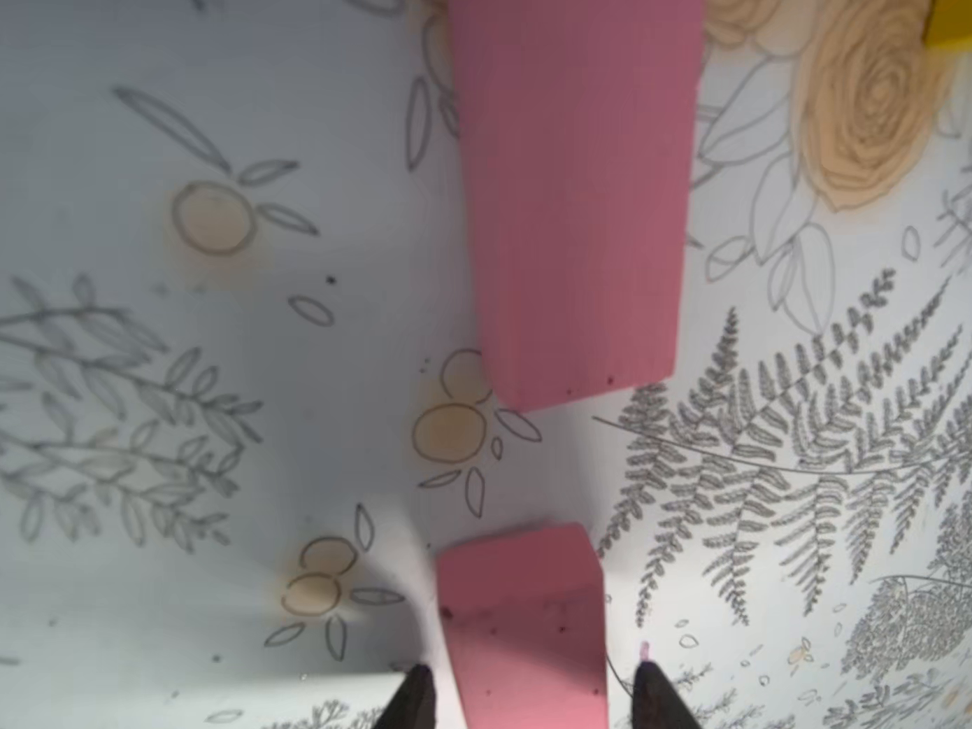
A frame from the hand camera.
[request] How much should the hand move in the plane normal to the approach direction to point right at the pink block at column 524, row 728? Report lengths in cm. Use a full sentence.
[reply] For a straight-on approach to the pink block, shift the end effector 0.1 cm to the left and 0.7 cm down.
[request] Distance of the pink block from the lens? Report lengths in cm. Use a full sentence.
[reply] The pink block lies at roughly 9.4 cm from the camera.
